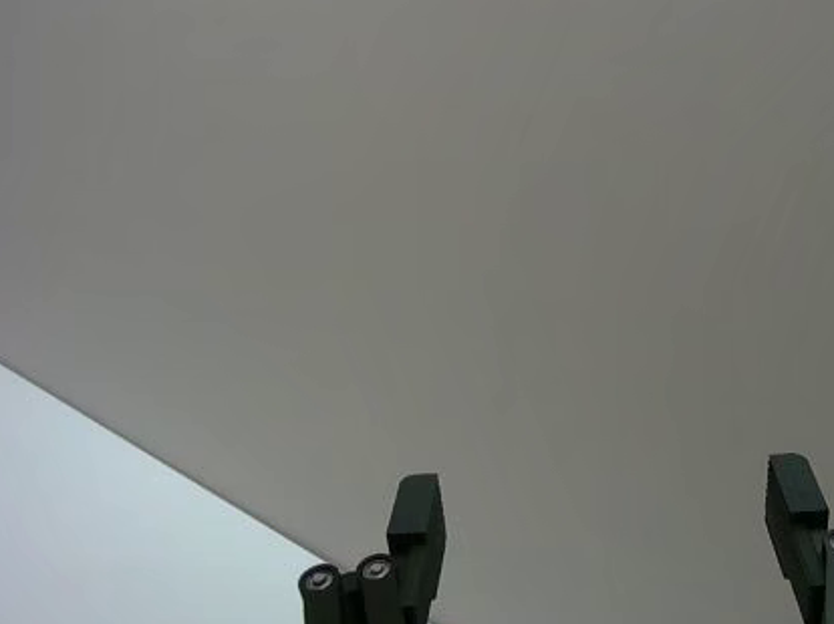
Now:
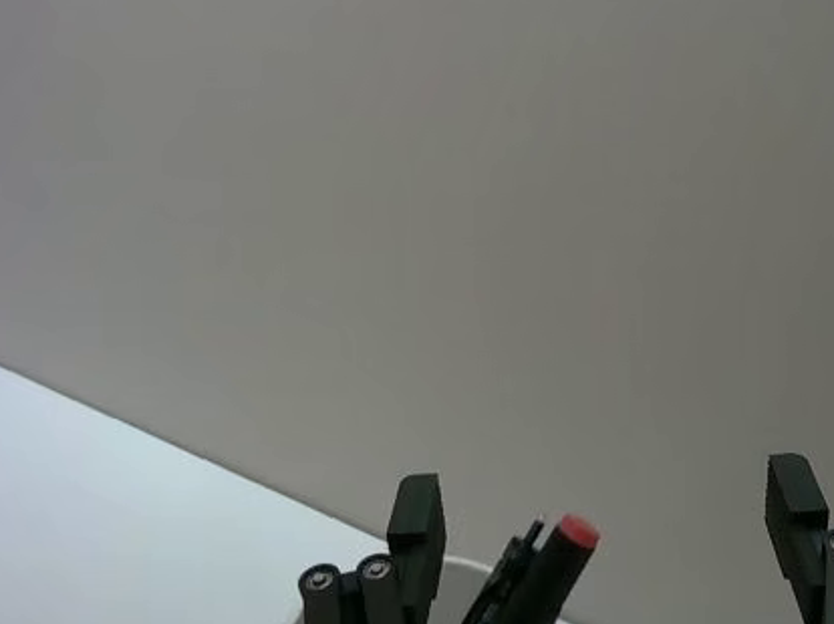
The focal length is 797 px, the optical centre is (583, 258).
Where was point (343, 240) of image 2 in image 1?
[454, 322]
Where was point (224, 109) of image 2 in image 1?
[335, 175]
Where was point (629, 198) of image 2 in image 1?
[789, 296]
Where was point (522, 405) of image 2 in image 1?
[649, 523]
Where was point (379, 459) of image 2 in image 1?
[482, 565]
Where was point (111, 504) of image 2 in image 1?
[198, 594]
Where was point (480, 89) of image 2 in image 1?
[615, 163]
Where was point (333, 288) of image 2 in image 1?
[441, 373]
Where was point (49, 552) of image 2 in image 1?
out of view
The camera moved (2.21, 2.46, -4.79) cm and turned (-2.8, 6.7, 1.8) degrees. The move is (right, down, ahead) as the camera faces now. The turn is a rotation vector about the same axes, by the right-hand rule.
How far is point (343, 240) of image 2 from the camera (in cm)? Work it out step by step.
Match in image 1: (454, 322)
Lens distortion: small
With the camera's turn undone = (454, 322) rotated by (2.8, -6.7, -1.8) degrees = (358, 290)
Disparity in y = 290 - 240 = 50 px
Pixels from centre = 290 - 258 = 32 px
Depth = (focal length * move down - pixels from centre * move ahead) / disparity = (797 * 2.46 - 32 * (-4.79)) / 50 = (1960.62 - (-153.28)) / 50 = 2113.9 / 50 = 42.3 cm
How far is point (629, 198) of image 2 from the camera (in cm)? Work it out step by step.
Match in image 1: (789, 296)
Lens distortion: small
With the camera's turn undone = (789, 296) rotated by (2.8, -6.7, -1.8) degrees = (692, 252)
Disparity in x = 692 - 629 = 63 px
Pixels from centre = 692 - 583 = 109 px
Depth = (focal length * move right - pixels from centre * move ahead) / disparity = (797 * 2.21 - 109 * (-4.79)) / 63 = (1761.37 - (-522.11)) / 63 = 2283.48 / 63 = 36.2 cm
